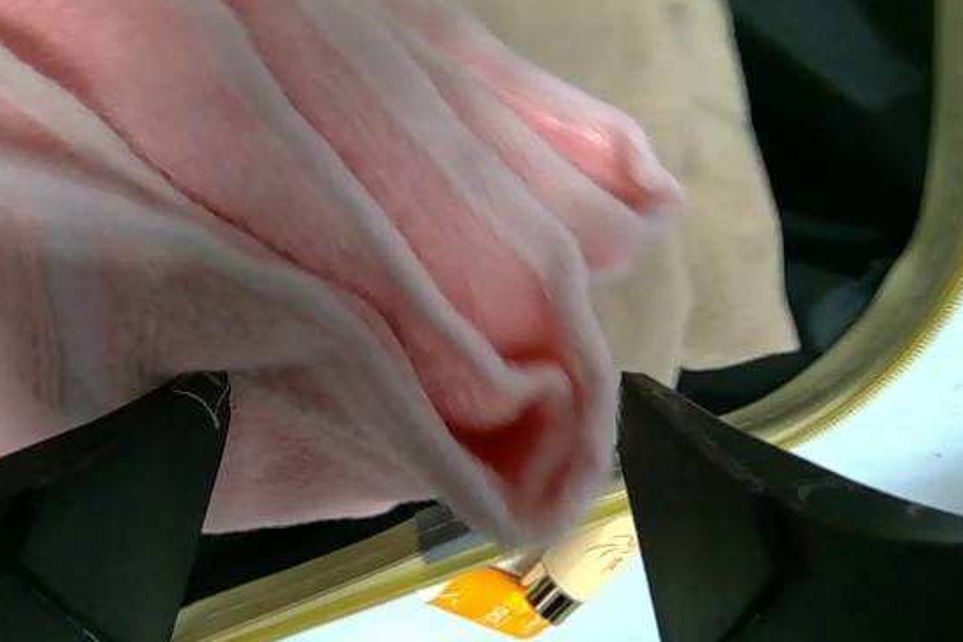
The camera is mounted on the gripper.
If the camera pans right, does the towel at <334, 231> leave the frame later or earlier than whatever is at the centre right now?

Earlier.

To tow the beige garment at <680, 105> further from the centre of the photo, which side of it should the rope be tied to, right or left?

Right.

